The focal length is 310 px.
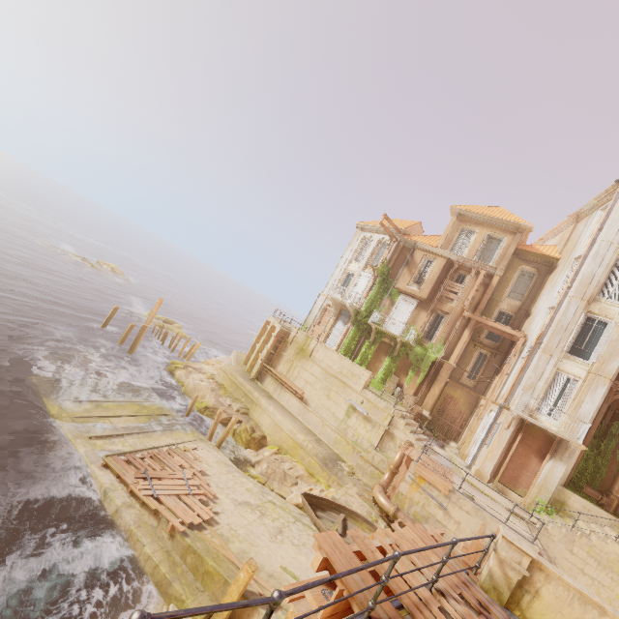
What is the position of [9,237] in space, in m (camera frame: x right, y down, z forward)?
(-43.42, -10.42, 44.75)

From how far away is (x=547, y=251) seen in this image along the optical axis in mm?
24547

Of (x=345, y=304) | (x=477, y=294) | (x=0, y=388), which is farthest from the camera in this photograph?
(x=345, y=304)

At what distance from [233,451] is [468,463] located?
15.7 m

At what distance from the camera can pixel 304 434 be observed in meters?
20.6

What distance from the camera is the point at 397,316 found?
26.9 meters

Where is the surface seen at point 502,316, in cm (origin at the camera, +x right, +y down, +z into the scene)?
(1579, 59, 2533)

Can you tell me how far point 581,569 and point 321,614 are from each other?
17088 mm

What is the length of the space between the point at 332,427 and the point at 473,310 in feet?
47.0

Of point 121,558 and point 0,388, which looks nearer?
point 121,558

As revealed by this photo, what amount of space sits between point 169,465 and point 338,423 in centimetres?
1079

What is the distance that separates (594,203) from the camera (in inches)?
870

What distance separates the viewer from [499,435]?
18.3m

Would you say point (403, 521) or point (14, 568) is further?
point (403, 521)

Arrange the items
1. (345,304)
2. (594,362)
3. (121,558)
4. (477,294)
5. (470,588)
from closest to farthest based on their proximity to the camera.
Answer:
(470,588), (121,558), (594,362), (477,294), (345,304)

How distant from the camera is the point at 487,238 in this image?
25531mm

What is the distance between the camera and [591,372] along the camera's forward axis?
17312mm

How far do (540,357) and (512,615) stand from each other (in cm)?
1636

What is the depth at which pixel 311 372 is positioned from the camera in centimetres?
2366

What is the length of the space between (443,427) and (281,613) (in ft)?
62.7

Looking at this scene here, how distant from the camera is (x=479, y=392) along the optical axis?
79.5 ft

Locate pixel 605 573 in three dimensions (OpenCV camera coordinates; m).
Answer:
(12.89, 11.46, 13.46)

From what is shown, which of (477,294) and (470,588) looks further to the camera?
(477,294)
